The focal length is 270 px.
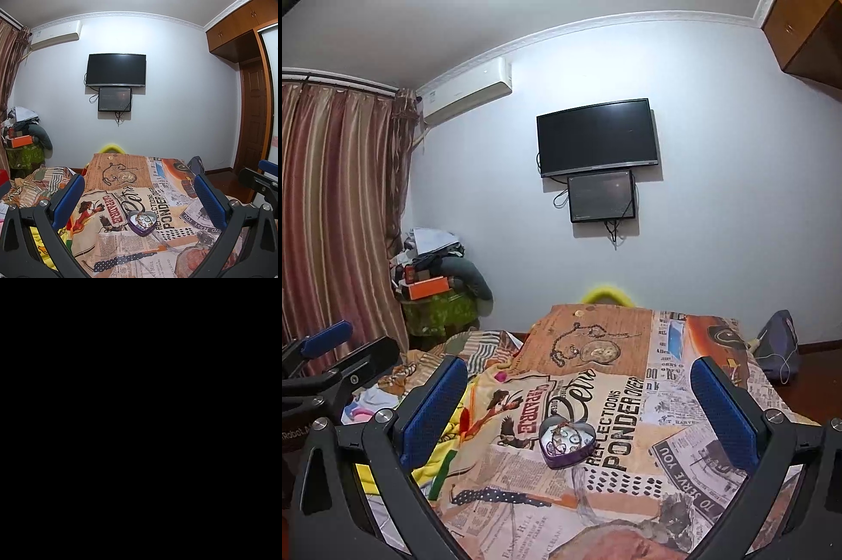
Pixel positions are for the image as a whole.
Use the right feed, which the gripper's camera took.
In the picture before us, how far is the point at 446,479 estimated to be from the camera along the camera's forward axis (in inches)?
15.93

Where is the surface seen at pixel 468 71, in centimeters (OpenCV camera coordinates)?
(-78.7, -168.3, 155.7)

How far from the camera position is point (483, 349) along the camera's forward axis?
1220 mm

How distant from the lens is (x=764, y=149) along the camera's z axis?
3.730 ft

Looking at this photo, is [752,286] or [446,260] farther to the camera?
[446,260]

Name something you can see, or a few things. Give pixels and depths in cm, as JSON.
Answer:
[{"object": "dark bag", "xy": [779, 340], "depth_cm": 114.3}]

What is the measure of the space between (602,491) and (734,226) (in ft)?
5.090

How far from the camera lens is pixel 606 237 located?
5.332 feet

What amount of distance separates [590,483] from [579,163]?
61.47 inches

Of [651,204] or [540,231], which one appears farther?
[540,231]

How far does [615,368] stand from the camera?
0.722 metres

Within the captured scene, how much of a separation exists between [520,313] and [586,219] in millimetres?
859

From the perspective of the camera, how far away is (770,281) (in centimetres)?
130.2

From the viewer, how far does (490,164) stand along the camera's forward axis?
1.788 metres

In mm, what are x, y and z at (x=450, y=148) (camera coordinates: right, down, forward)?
(-947, -1099, 1886)

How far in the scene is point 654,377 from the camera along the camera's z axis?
2.145ft

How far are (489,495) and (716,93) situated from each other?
6.708 feet

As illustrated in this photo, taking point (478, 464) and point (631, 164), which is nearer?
point (478, 464)
